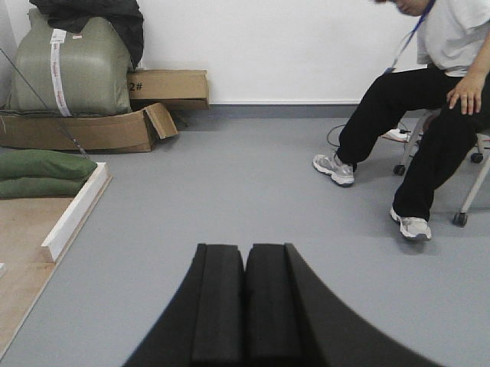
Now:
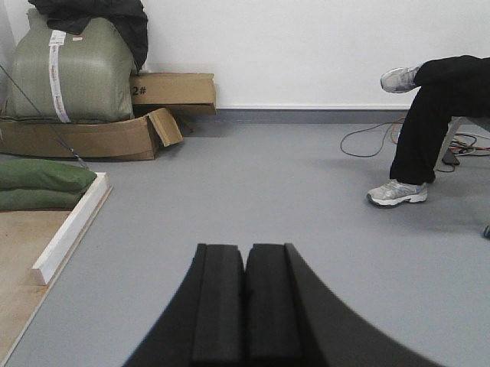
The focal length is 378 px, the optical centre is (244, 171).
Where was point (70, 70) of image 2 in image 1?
[71, 67]
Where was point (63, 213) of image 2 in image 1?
[67, 200]
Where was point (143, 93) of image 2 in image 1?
[140, 89]
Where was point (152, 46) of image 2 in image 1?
[148, 44]
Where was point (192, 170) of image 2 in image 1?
[187, 161]
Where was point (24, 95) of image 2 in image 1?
[27, 90]
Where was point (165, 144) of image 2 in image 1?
[161, 137]
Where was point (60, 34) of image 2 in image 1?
[60, 32]
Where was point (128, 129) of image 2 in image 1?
[125, 122]
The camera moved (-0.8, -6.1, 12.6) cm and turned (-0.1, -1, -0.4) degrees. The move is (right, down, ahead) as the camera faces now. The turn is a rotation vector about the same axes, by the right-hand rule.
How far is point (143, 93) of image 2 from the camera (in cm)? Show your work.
Match in image 1: (140, 89)
Lens distortion: small
Corrected for the turn = (140, 89) rotated by (0.1, 1, 0.4) degrees = (148, 88)
Shift in x = 148 - 143 = 5 px, too small to triangulate
Depth ≈ 225.1 cm
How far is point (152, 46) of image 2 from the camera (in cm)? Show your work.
Match in image 1: (148, 44)
Lens distortion: small
Corrected for the turn = (148, 44) rotated by (0.1, 1, 0.4) degrees = (156, 43)
Shift in x = 156 - 152 = 4 px, too small to triangulate
Depth ≈ 239.8 cm
